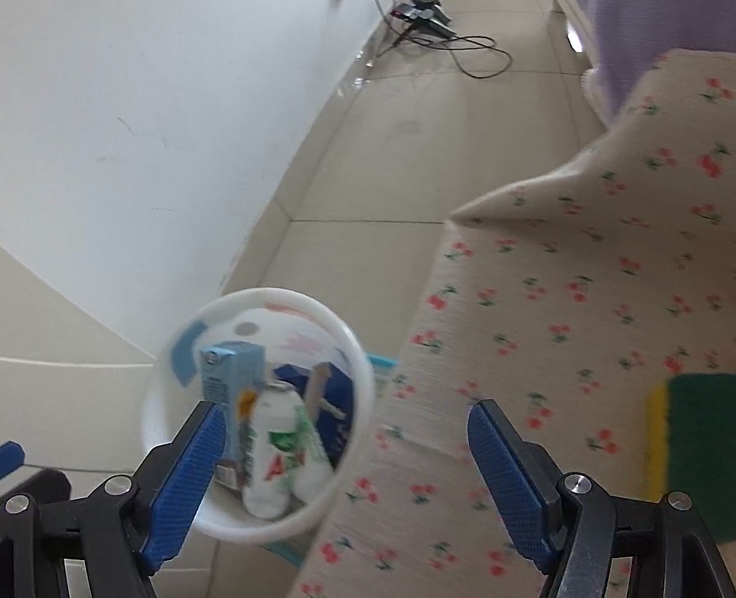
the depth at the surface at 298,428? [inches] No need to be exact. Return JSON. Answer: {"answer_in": 12}
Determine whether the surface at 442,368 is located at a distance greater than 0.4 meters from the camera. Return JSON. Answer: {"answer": false}
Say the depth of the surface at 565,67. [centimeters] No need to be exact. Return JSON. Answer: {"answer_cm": 85}
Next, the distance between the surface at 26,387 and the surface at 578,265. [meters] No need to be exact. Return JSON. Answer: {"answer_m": 0.45}
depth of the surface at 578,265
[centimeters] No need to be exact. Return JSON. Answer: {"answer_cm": 22}
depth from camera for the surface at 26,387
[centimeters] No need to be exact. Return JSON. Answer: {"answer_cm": 24}
